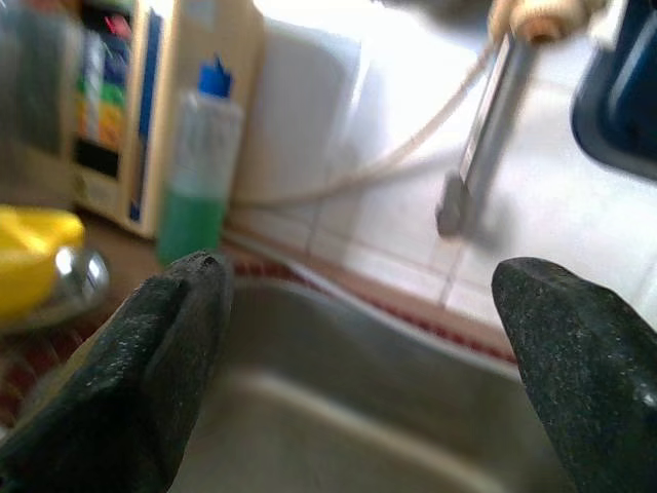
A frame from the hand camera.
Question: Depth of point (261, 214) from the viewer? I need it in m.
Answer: 0.560 meters

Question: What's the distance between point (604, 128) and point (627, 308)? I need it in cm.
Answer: 41.2 centimeters

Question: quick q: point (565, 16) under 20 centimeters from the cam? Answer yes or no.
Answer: No

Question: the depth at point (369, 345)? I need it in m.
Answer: 0.451 meters

